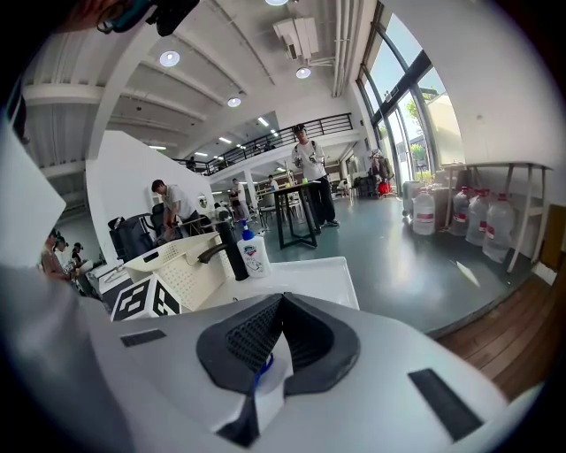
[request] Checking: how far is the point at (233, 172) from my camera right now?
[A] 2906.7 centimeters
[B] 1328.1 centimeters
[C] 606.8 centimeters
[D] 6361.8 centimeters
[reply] C
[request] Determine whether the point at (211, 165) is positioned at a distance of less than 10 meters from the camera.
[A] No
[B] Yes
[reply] B
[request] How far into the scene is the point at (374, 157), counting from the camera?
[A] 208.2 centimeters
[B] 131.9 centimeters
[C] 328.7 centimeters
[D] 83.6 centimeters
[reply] C
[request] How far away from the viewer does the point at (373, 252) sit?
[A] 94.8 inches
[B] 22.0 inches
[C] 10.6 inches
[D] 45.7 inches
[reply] D
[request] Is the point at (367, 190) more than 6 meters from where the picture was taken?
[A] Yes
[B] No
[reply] B
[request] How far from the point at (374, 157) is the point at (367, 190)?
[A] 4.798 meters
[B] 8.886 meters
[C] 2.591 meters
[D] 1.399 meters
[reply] D
